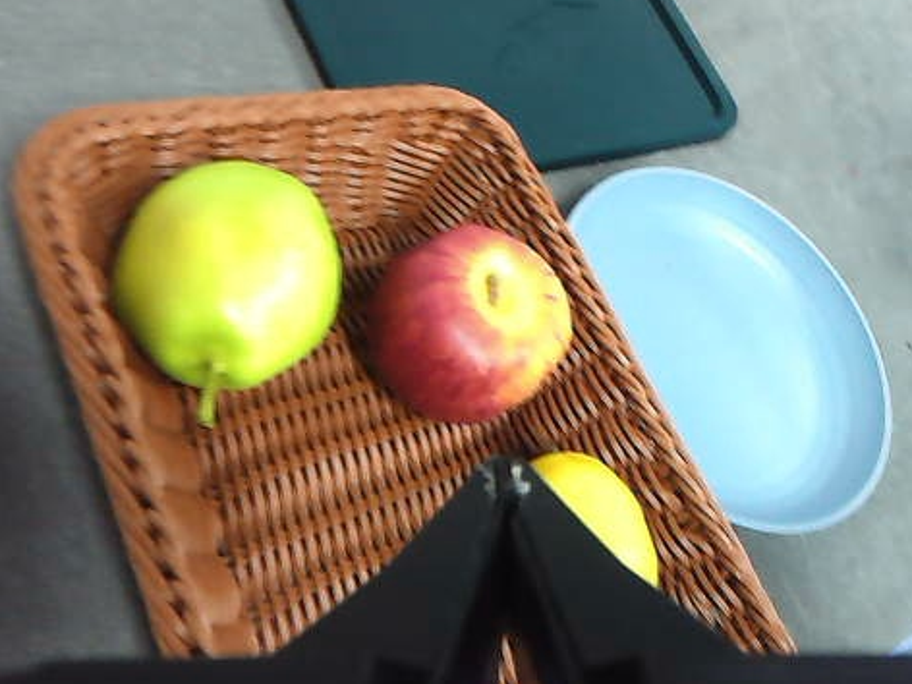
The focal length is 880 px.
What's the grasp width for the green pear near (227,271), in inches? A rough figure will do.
3 inches
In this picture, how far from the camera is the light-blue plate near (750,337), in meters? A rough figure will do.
0.48 meters
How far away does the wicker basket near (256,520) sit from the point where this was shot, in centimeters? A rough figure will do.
31 centimeters
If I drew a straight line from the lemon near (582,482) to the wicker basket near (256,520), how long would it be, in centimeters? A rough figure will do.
11 centimeters
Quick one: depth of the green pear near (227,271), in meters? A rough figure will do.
0.27 meters
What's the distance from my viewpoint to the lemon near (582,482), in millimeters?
299 millimeters
